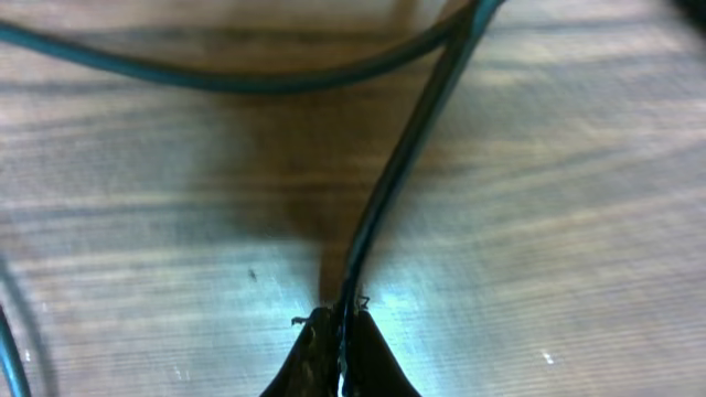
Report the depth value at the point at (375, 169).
85 millimetres
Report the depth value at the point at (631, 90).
80 millimetres
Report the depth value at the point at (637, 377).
119 millimetres
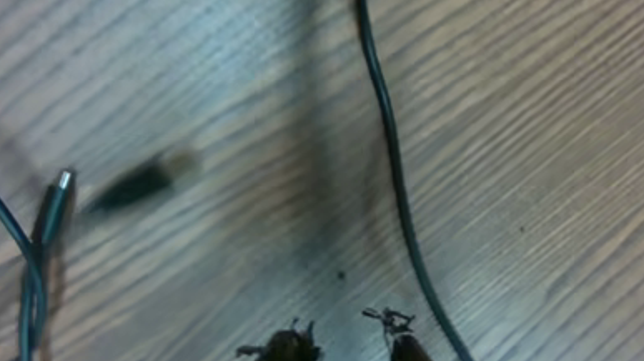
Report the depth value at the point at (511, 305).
256 millimetres
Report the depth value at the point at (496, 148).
243 millimetres
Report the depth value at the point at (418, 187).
242 millimetres
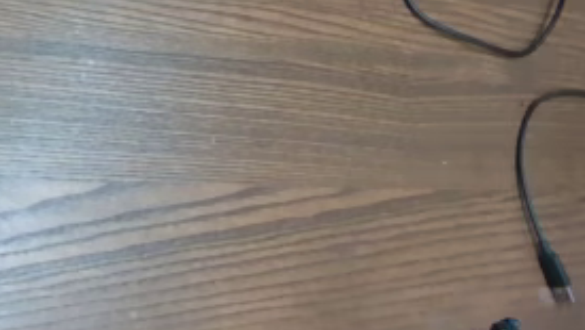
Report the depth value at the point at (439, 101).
580 millimetres
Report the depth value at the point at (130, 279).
425 millimetres
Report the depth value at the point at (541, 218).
611 millimetres
